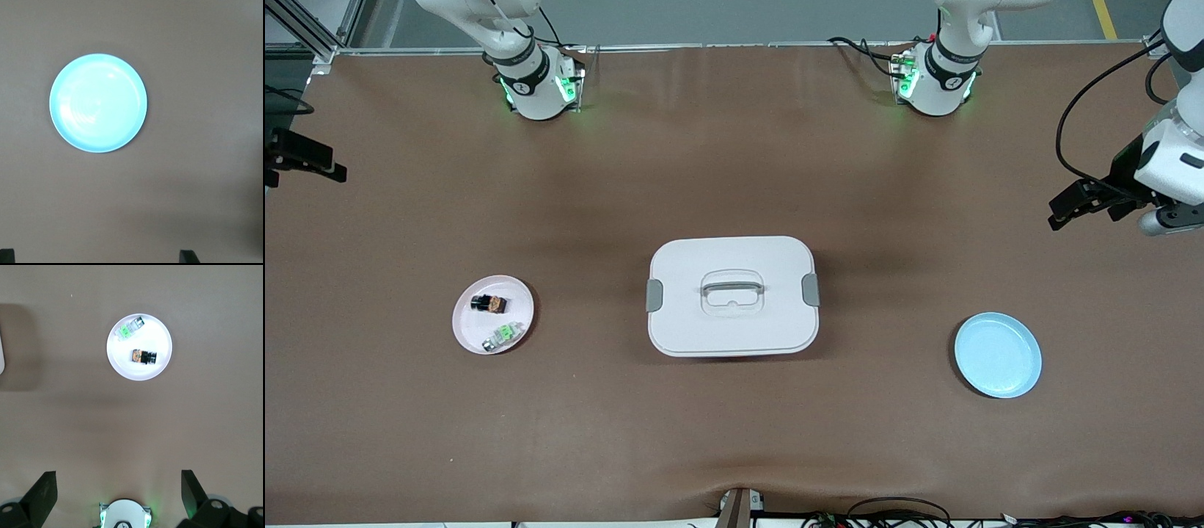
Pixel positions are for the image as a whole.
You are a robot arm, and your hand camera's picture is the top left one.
Judging by the image, how wide do you think the bare light-blue plate at (x=98, y=103) is? A rough figure will do.
About 0.19 m.
How far off is the bare light-blue plate at (x=98, y=103) from whoever took this picture? A rough figure will do.
Depth: 0.54 m.
